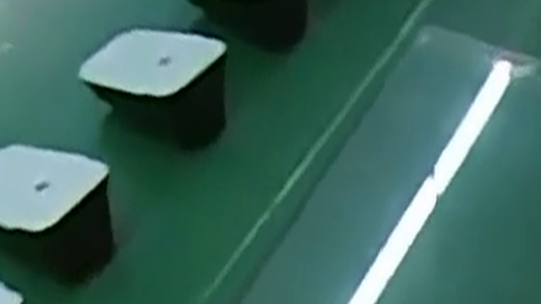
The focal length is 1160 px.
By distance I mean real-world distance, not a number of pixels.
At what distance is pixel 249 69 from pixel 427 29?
4.46 inches

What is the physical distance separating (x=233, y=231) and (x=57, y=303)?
0.099m

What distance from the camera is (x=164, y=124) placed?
0.549m

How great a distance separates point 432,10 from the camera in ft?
1.854

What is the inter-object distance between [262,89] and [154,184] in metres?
0.124

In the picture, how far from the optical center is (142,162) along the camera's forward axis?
0.557 metres

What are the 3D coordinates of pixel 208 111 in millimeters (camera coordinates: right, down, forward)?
(-29, -19, 546)

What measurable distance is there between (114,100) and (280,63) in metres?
0.124

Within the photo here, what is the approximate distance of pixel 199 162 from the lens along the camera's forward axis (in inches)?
22.11

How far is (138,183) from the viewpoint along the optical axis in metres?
0.558

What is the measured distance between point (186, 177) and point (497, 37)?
0.552ft

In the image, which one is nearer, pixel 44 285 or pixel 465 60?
pixel 44 285

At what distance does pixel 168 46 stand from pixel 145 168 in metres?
0.060

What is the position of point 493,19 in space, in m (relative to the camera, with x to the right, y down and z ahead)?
(0.107, -0.063, 0.554)

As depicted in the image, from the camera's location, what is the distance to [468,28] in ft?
1.884

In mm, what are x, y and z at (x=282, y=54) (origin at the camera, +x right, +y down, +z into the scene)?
(7, -53, 640)

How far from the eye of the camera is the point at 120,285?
1.794 feet

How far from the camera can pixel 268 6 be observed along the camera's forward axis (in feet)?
1.903

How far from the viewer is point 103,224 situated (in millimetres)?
513
